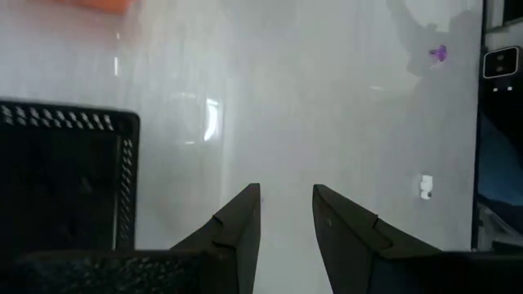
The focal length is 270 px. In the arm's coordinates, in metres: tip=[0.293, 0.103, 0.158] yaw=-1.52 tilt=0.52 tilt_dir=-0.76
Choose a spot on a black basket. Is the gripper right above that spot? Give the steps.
Black basket: pixel (69, 145)
Where the gripper would land: (211, 169)
Error right in the picture ≈ -0.115 m
Error up in the picture ≈ 0.024 m
Picture right, in the arm's axes = (cos(yaw), sin(yaw)) = (cos(-1.52), sin(-1.52)) = (0.051, -0.999)
Picture up, in the arm's axes = (-sin(yaw), cos(yaw)) = (0.999, 0.051)
Move = error right · picture right + error up · picture up = -0.115 · (0.051, -0.999) + 0.024 · (0.999, 0.051) = (0.018, 0.116) m
New position = tip + move = (0.293, 0.103) + (0.018, 0.116) = (0.311, 0.219) m
Length of the move = √(0.018² + 0.116²) = 0.117 m
Lined up (within 0.02 m)? 0.117 ≥ 0.02, so no
